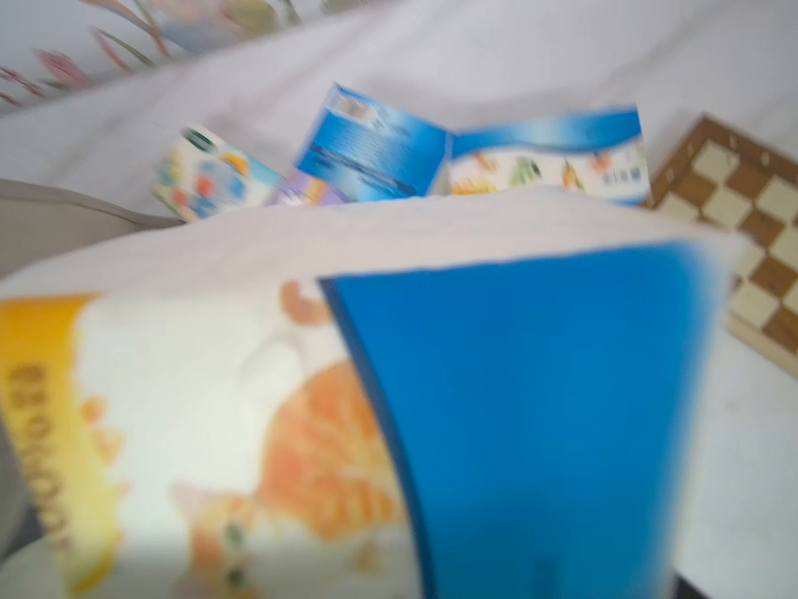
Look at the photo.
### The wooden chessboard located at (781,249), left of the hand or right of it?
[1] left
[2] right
2

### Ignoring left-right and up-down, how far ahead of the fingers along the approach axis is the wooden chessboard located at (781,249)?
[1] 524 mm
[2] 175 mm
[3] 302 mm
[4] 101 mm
2

